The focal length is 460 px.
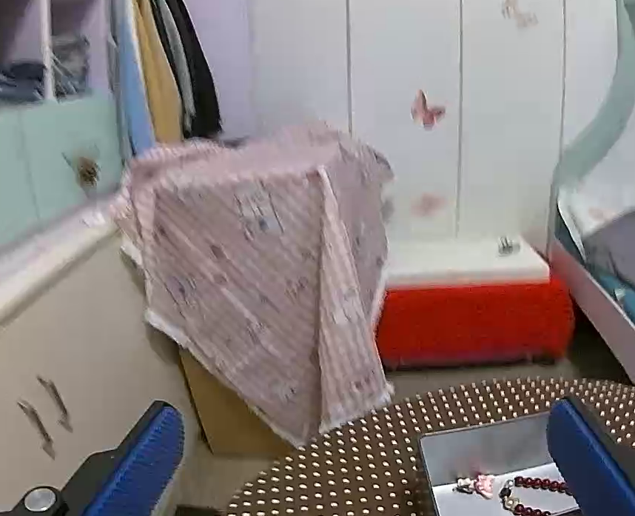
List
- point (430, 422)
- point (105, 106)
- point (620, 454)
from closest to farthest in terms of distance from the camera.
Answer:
1. point (620, 454)
2. point (430, 422)
3. point (105, 106)

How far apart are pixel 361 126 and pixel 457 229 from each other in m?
0.53

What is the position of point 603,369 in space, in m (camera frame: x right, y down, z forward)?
(1.042, 0.405, 1.404)

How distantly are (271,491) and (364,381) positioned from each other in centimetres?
65.7

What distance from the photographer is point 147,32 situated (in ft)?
3.51

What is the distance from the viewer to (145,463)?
0.09m

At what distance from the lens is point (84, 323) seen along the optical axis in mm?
791

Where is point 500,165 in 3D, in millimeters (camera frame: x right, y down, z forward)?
(669, -348, 1569)

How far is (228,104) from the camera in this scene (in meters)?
1.51

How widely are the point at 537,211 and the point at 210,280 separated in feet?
4.12

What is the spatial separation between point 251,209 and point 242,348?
0.34 meters

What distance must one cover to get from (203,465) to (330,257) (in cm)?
78.1

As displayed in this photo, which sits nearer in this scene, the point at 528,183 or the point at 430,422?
the point at 430,422

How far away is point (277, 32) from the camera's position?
4.847 ft

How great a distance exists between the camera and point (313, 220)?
94.6 cm

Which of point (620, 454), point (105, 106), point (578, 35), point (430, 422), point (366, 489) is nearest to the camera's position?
point (620, 454)

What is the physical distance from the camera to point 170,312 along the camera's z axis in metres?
1.06

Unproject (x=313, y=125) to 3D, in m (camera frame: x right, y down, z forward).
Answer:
(-0.019, -0.459, 1.541)

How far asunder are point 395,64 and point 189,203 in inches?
36.60

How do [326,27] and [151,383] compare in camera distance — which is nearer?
[151,383]

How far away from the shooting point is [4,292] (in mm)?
640

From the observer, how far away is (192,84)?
4.349 feet

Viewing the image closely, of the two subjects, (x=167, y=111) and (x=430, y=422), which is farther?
(x=167, y=111)
